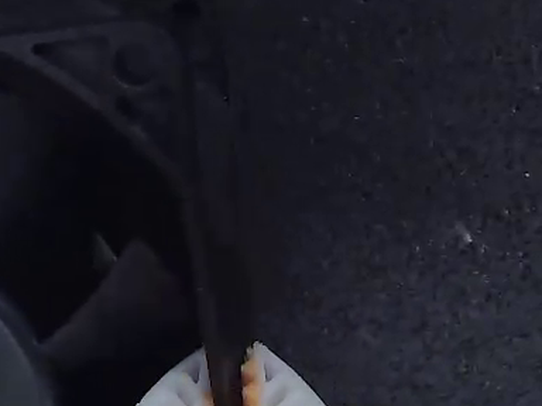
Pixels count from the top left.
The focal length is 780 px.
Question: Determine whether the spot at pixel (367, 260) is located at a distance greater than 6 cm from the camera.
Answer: yes

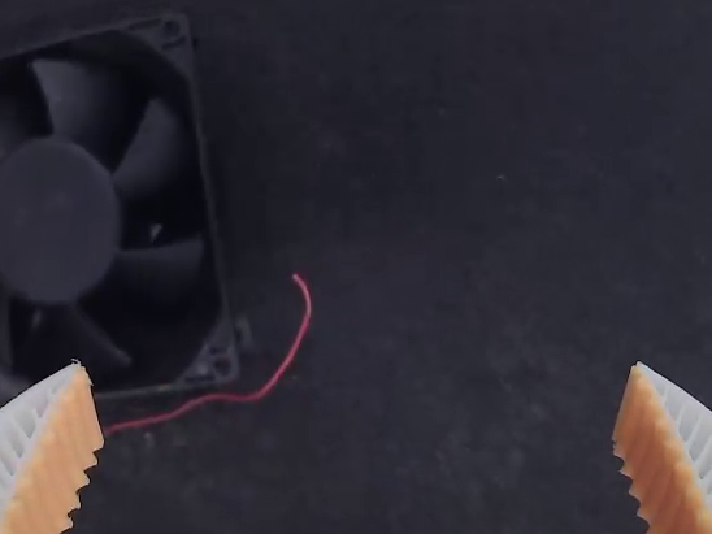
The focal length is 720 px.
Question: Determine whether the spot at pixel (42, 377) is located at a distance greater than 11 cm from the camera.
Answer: yes

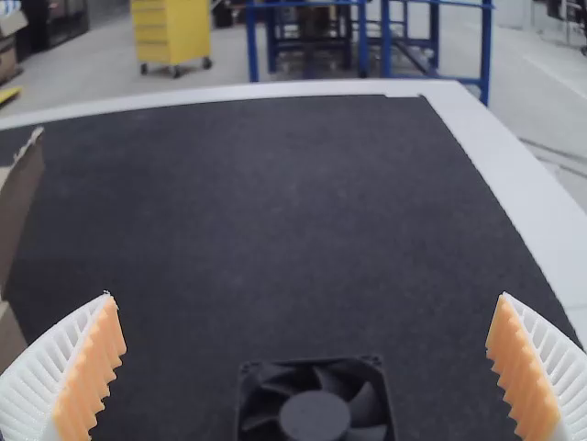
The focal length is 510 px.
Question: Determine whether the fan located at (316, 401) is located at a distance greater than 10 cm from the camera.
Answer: yes

